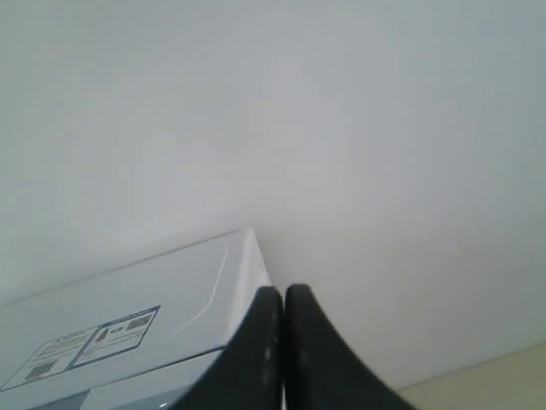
**Question:** What's the camera depth reading for the point at [17, 304]?
**Answer:** 542 millimeters

**Question:** Say the depth of the point at [23, 316].
**Answer:** 480 millimeters

**Question:** Distance between the point at [490, 65] and the point at [23, 316] please
**Answer:** 544 millimeters

**Question:** Any idea how far the point at [382, 44] is from the point at [212, 327]?
**Answer:** 361 millimeters

**Question:** Q: distance between the point at [117, 134] and the point at [17, 304]?
**Answer:** 214 millimeters

